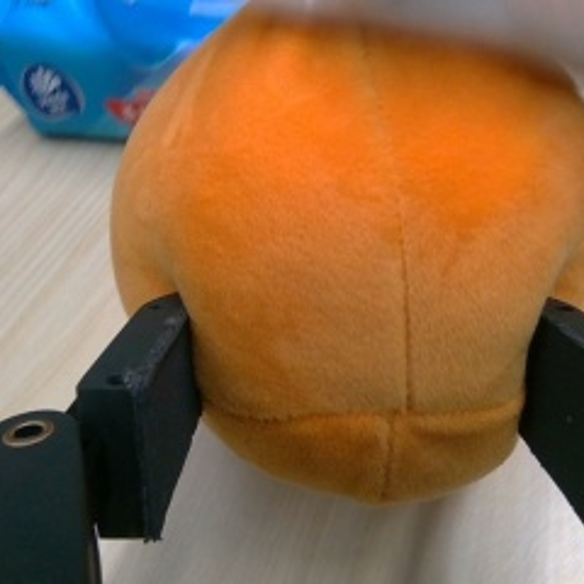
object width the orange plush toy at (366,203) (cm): 7.4
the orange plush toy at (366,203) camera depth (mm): 77
